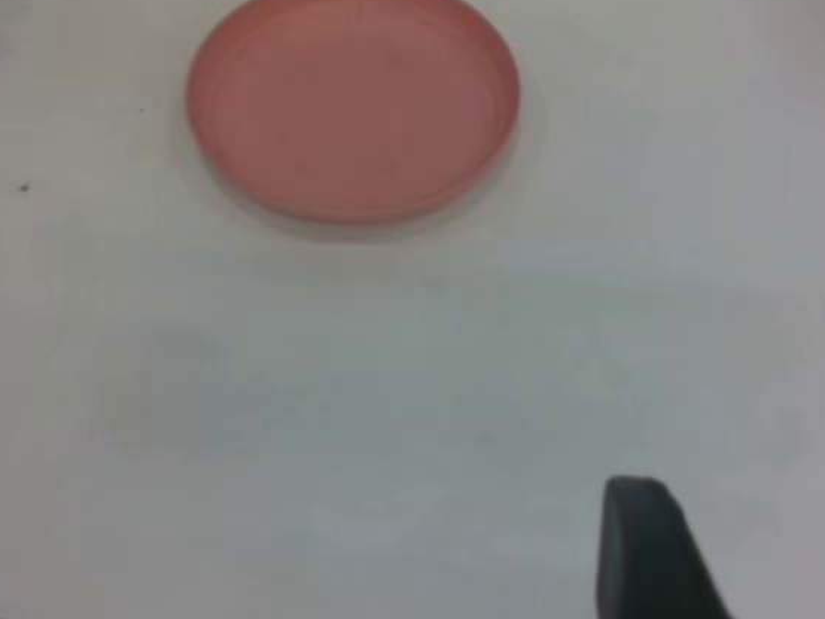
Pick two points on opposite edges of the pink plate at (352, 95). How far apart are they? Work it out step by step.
True span ~ 20.4 cm
Edges: (188, 98), (518, 98)
Span in the image = 518 - 188 = 330 px
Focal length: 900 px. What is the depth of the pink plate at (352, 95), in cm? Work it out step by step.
Distance from the camera = focal length * true span / span in the image = 900 * 20.4 / 330 = 55.6 cm
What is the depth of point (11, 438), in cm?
45.4
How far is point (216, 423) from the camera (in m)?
0.458
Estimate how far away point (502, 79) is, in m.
0.573
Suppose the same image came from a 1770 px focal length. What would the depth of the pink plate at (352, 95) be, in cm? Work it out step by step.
Distance from the camera = focal length * true span / span in the image = 1770 * 20.4 / 330 = 109.4 cm
